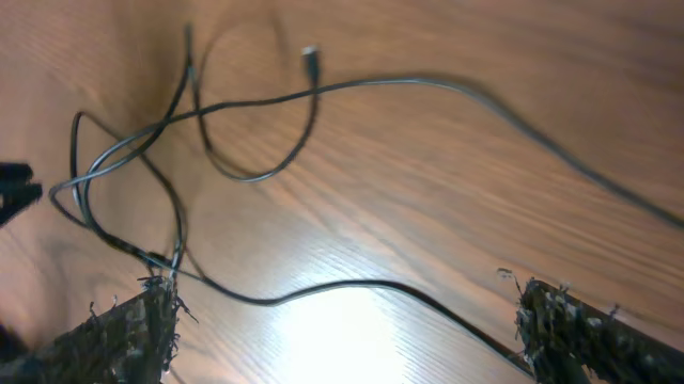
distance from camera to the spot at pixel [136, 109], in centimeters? Relative to the camera, the spot at pixel [136, 109] sits at a depth of 41.2 cm.
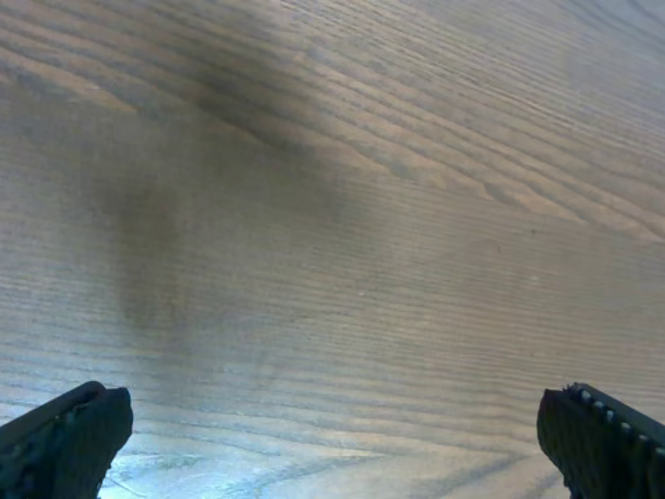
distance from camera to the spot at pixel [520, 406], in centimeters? Relative to the camera, the spot at pixel [520, 406] sits at a depth of 31.9 cm.
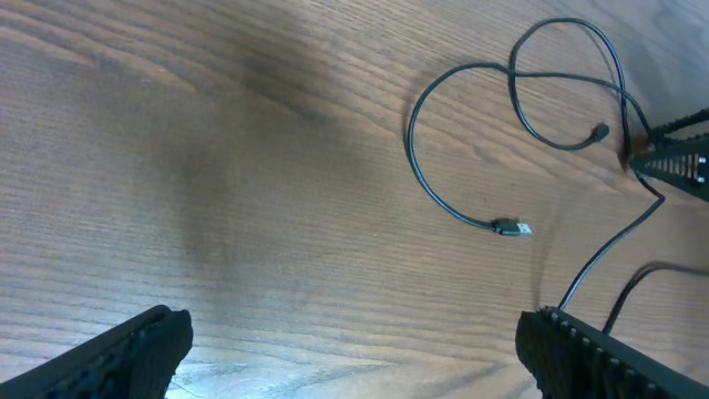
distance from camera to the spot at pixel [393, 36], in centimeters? Relative to the camera, the spot at pixel [393, 36] sits at a depth of 32.2 cm.
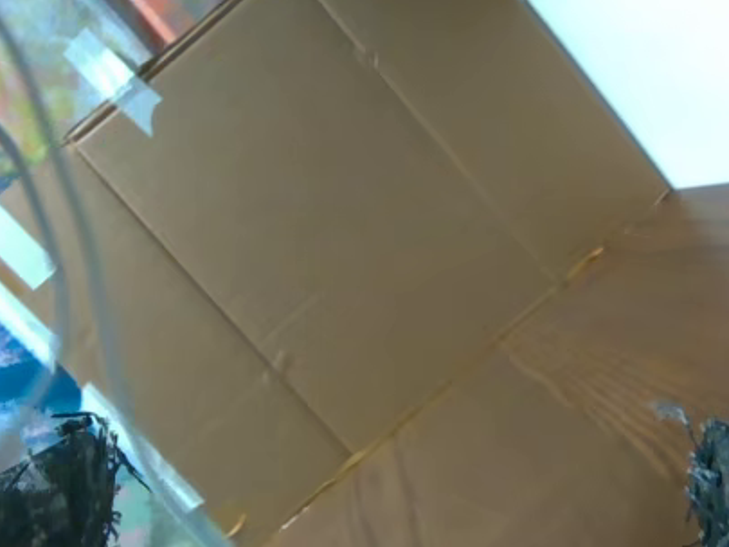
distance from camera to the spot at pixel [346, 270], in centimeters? Relative to the camera, the spot at pixel [346, 270] sits at a depth of 82.4 cm.
